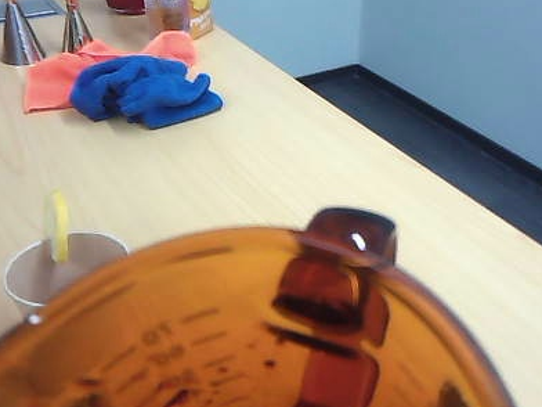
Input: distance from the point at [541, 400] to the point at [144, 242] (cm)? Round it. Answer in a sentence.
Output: I'd say 36 centimeters.
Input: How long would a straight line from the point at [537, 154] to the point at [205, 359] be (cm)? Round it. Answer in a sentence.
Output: The distance is about 206 centimeters.
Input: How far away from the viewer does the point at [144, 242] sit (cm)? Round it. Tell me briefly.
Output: Estimated at 60 centimeters.
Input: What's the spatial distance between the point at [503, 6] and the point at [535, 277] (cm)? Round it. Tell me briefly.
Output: Roughly 158 centimeters.
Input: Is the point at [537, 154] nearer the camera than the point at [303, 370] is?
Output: No
